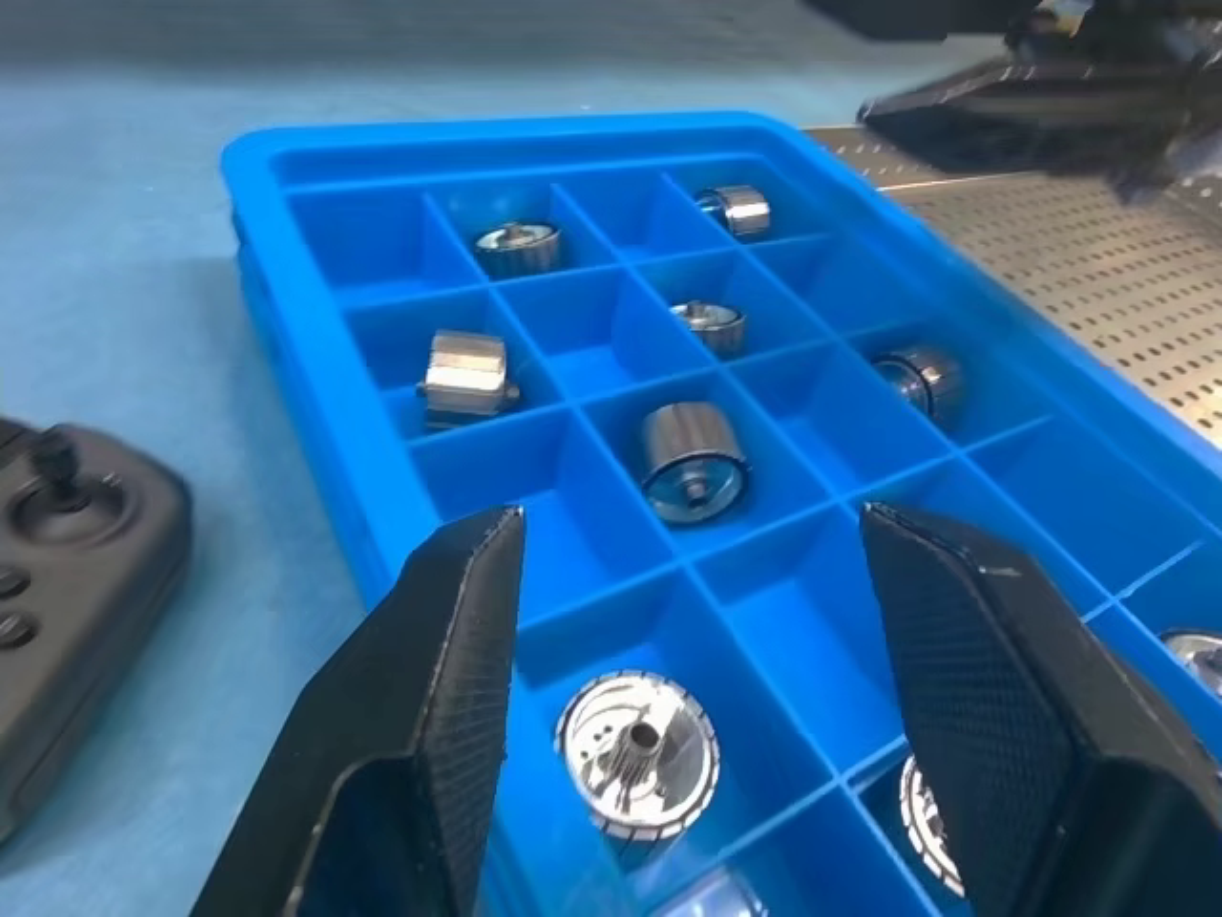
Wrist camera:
<question>Before I pick it up, is the metal roller @ (694, 457) wider than 40 millimeters? Reply YES or NO.</question>
<answer>NO.</answer>
<question>the depth at the metal roller @ (694, 457) (mm)? Leave out the unit.</question>
<answer>218</answer>
